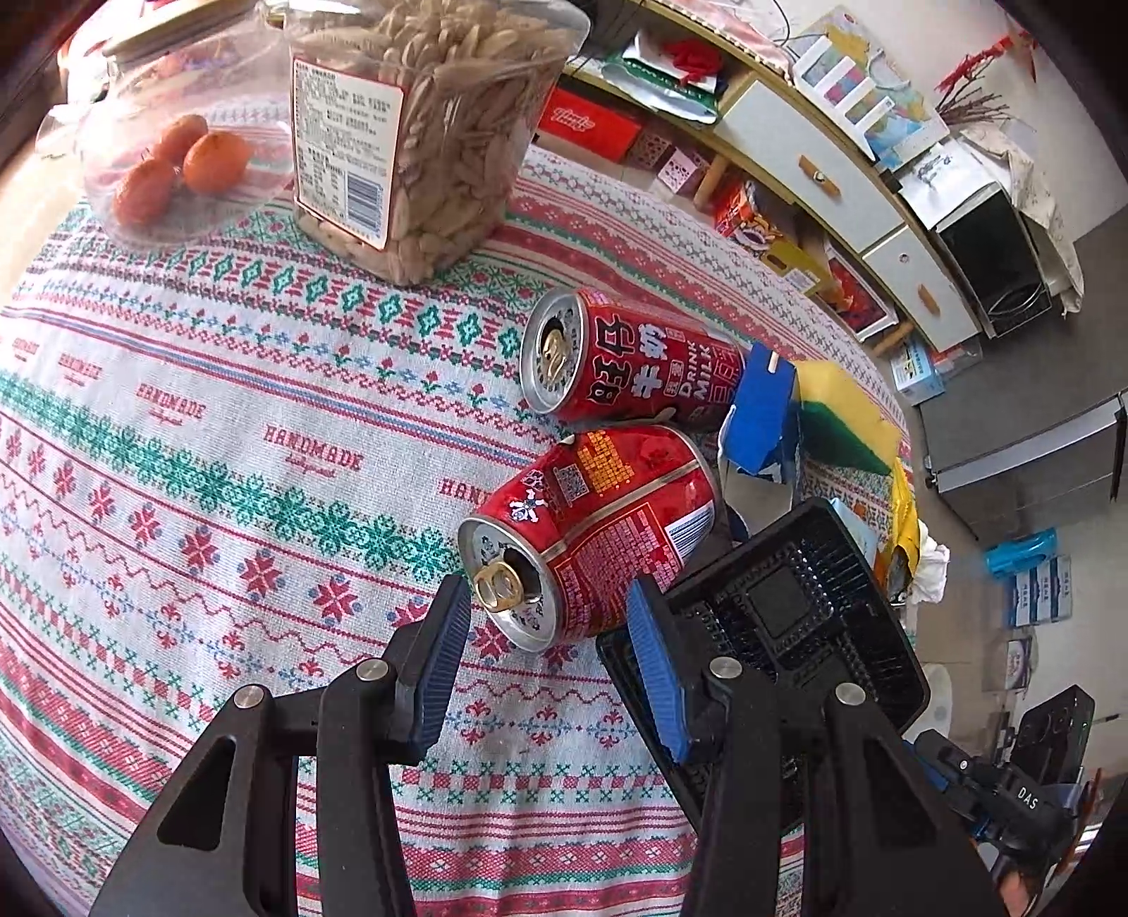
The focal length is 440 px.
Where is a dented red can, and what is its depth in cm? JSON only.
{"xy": [593, 544], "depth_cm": 13.3}
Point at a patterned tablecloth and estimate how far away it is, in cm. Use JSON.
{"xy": [212, 438], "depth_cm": 12.7}
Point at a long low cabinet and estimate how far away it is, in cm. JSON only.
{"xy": [832, 177], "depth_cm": 61.1}
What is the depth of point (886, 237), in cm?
67.7
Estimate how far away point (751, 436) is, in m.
0.154
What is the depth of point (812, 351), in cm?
28.7
